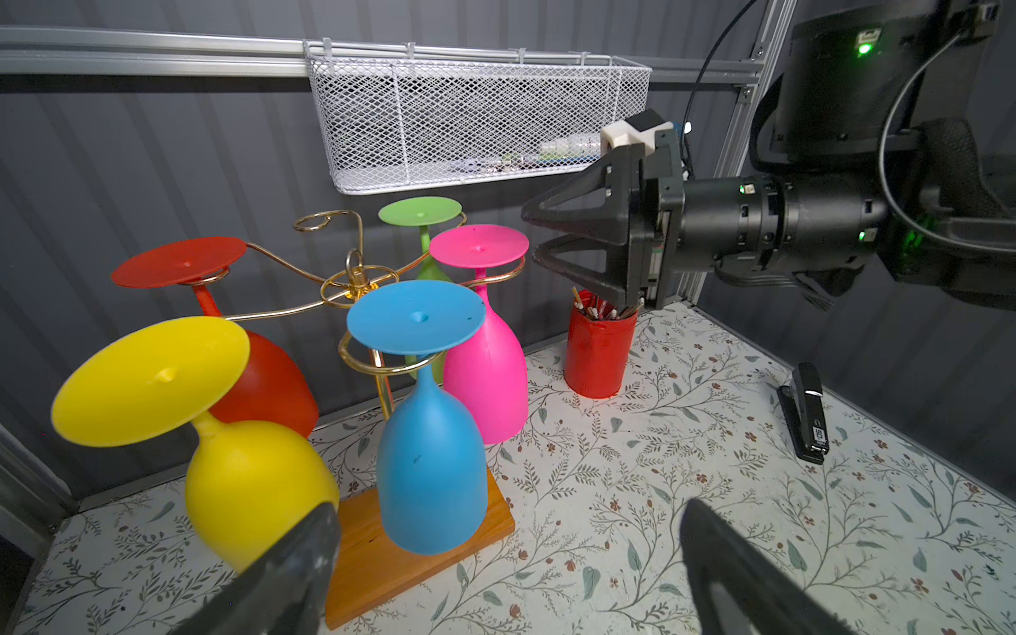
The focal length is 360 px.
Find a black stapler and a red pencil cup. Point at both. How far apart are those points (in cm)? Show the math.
Black stapler: pixel (802, 411), depth ~ 55.5 cm
Red pencil cup: pixel (598, 338), depth ~ 55.6 cm
Offset across the image ~ 33.7 cm
Depth offset = 55.6 - 55.5 = 0.1 cm
Total distance = sqrt(offset across the image**2 + depth offset**2) = sqrt(33.7**2 + 0.1**2) = 33.7 cm
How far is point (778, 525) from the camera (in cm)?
45.4
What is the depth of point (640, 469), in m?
0.52
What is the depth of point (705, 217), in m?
0.21
